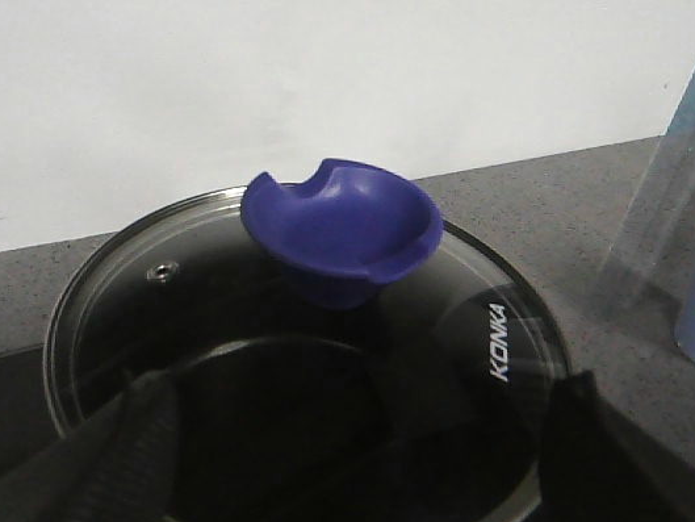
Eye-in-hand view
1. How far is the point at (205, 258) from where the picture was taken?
About 9.2 in.
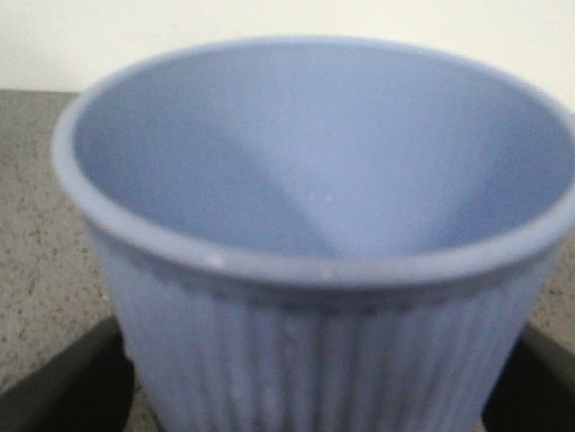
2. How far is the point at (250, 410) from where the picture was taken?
About 2.9 in.
